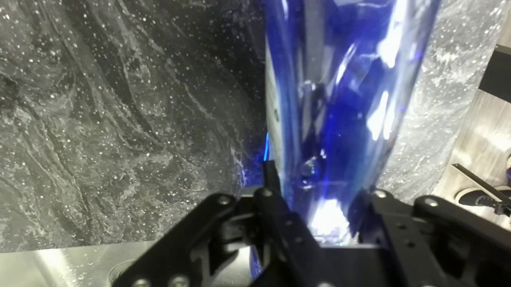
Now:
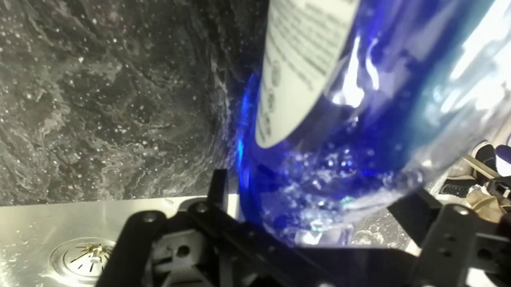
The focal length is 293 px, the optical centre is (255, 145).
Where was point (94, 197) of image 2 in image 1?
[153, 237]
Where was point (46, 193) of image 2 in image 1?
[122, 236]
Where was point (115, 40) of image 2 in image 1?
[169, 142]
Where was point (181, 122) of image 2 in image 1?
[212, 187]
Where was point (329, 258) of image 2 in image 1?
on the gripper
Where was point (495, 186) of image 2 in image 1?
[501, 209]
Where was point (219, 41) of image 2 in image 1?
[235, 136]
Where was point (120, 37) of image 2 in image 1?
[172, 140]
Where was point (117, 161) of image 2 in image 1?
[169, 213]
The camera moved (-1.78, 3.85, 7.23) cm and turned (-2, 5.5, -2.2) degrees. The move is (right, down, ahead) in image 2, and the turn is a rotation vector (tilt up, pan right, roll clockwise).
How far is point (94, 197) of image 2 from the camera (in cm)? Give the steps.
In image 1: (153, 237)
Lens distortion: small
Without the rotation = (153, 237) rotated by (2, -5.5, 2.2) degrees = (118, 225)
Parallax in y = 225 - 197 = 28 px
Pixels from centre = 225 - 145 = 80 px
Depth = (focal length * move down - pixels from centre * move ahead) / parallax = (293 * 3.85 - 80 * 7.23) / 28 = (1128.05 - 578.4) / 28 = 549.65 / 28 = 19.6 cm
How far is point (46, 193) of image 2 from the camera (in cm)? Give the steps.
In image 1: (122, 236)
Lens distortion: small
Without the rotation = (122, 236) rotated by (2, -5.5, 2.2) degrees = (85, 223)
Parallax in x = 85 - 46 = 39 px
Pixels from centre = 85 - 255 = -170 px
Depth = (focal length * move right - pixels from centre * move ahead) / parallax = (293 * (-1.78) - (-170) * 7.23) / 39 = (-521.54 - (-1229.1)) / 39 = 707.56 / 39 = 18.1 cm
